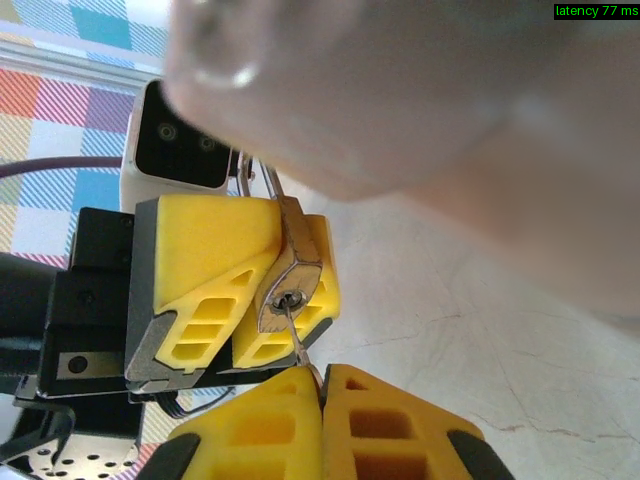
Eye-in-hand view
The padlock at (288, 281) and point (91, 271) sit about 3.5 inches from each other.
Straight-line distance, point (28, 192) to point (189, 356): 31.8 inches.
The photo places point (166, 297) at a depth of 3.8 inches.
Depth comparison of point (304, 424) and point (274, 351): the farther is point (274, 351).
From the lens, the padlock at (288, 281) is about 3.9 inches away.
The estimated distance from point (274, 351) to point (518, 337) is 3.9 inches.
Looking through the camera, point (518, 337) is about 6.3 inches away.
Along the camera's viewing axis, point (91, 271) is 5.7 inches out.
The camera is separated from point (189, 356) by 4.9 inches.
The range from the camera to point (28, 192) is 29.2 inches.
